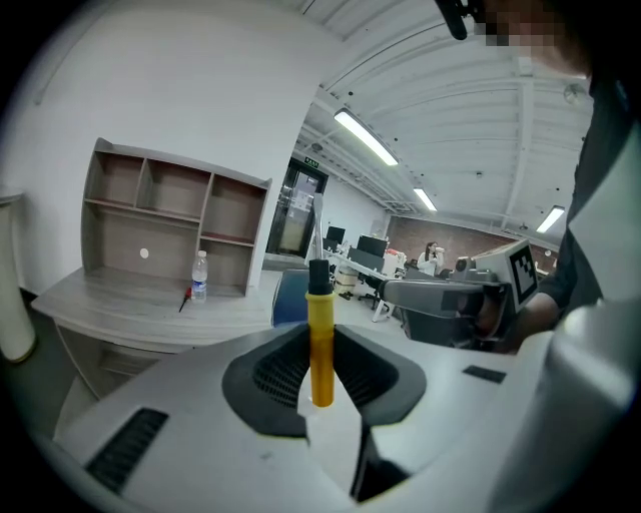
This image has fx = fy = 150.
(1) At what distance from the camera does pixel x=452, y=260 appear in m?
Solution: 3.50 m from the camera.
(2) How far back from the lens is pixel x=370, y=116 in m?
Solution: About 1.55 m from the camera.
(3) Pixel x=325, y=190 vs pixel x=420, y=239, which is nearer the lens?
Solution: I'd say pixel x=325, y=190.
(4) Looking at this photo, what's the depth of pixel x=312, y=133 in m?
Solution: About 2.14 m.
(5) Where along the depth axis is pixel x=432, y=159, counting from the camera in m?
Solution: Somewhere near 1.92 m.
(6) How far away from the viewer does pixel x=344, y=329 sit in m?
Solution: Estimated at 0.09 m.
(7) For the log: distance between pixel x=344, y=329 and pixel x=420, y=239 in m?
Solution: That's roughly 5.23 m.
